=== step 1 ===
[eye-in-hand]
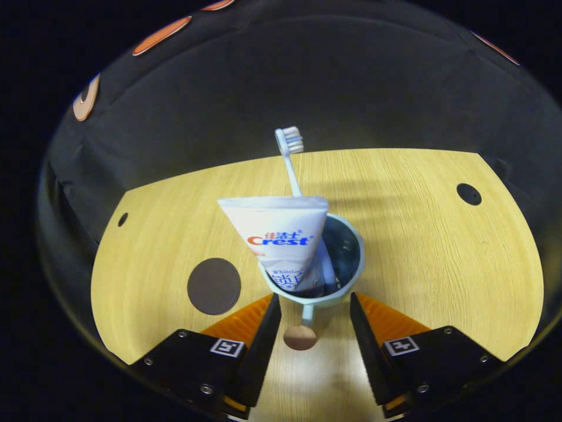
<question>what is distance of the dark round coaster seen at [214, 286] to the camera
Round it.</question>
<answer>about 23cm</answer>
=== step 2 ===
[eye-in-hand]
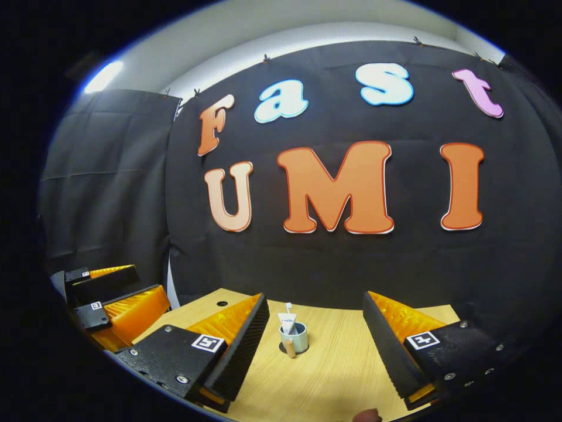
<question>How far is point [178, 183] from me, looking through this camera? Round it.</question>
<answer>about 86cm</answer>
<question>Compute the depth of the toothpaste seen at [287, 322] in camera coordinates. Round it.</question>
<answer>about 38cm</answer>
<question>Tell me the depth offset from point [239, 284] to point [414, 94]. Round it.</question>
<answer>about -40cm</answer>
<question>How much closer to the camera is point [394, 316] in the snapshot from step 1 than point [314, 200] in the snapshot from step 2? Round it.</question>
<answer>46cm</answer>
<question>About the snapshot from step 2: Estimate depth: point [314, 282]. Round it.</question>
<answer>about 59cm</answer>
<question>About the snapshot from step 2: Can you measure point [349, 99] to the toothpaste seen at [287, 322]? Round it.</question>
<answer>about 72cm</answer>
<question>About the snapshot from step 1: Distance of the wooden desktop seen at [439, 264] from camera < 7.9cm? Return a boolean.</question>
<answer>false</answer>
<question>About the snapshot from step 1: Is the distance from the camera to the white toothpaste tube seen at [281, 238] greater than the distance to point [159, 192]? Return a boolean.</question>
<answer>false</answer>
